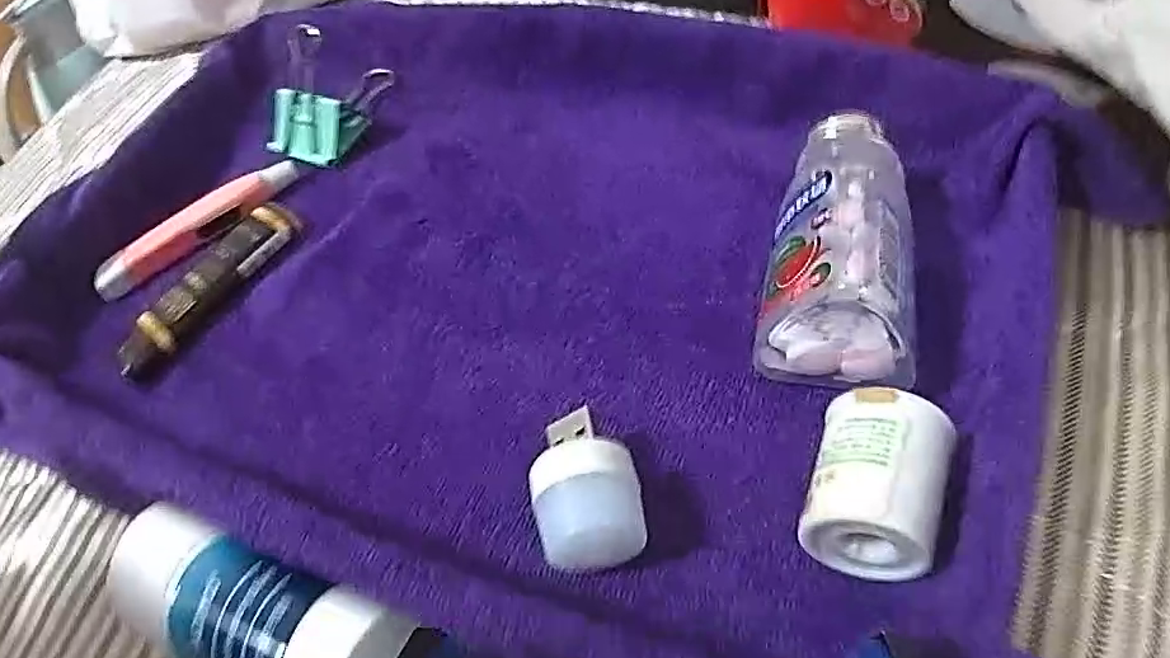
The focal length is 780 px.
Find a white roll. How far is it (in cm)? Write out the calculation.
Position in the image: (882, 465)
Edge pixels: (860, 576), (894, 389)
Size in the image = sqrt((894 - 860)^2 + (576 - 389)^2) = 190 px
True size ≈ 4.0 cm
Depth = focal length * true size / size in the image = 780 * 4.0 / 190 = 16.4 cm
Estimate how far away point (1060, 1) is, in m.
0.166
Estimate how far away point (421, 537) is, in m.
0.179
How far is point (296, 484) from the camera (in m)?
0.190
